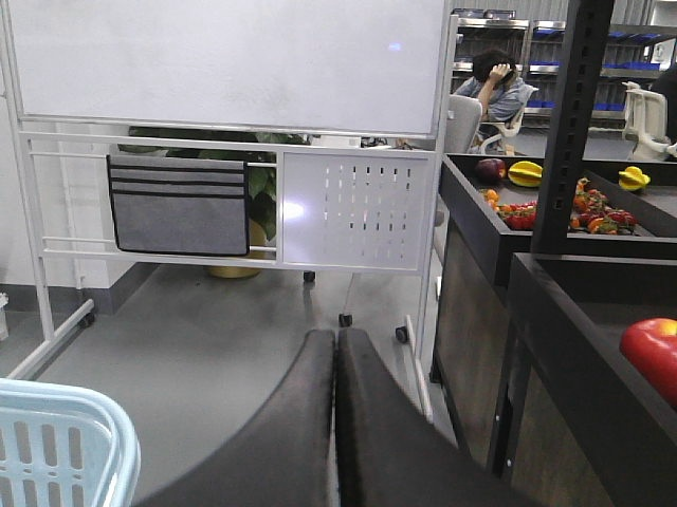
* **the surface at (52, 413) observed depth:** 320 millimetres
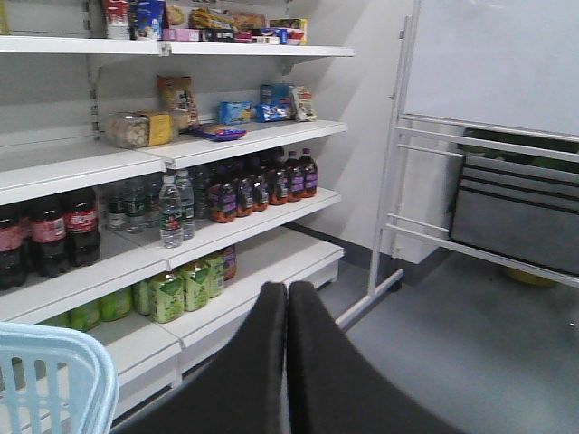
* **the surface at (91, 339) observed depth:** 333 millimetres
